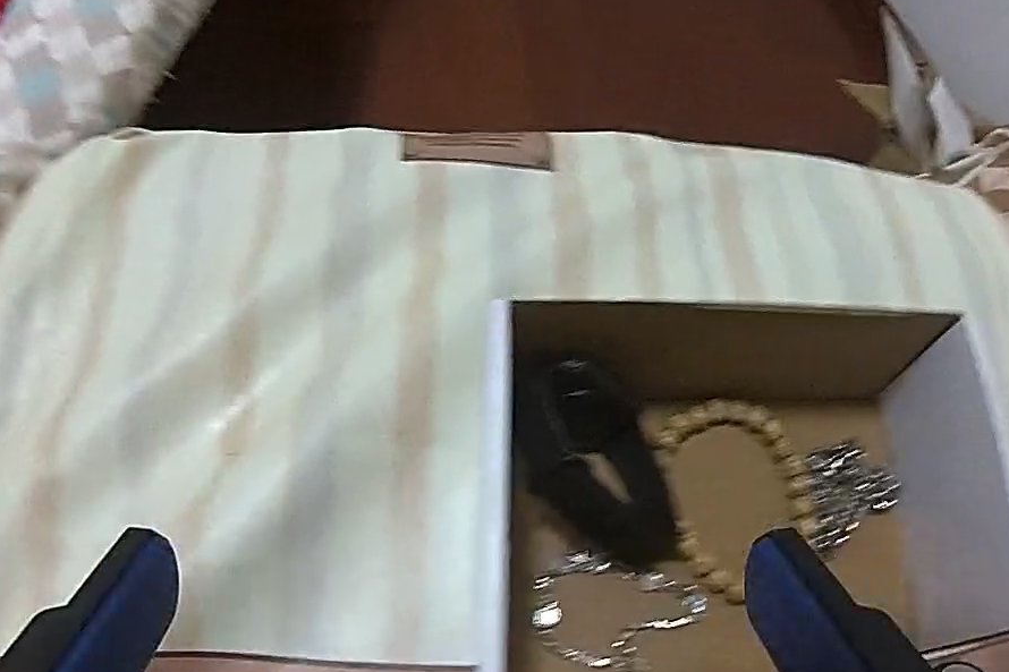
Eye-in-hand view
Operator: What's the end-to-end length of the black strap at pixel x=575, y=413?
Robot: 3.0 in
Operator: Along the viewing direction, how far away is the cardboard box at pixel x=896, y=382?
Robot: 9.7 in
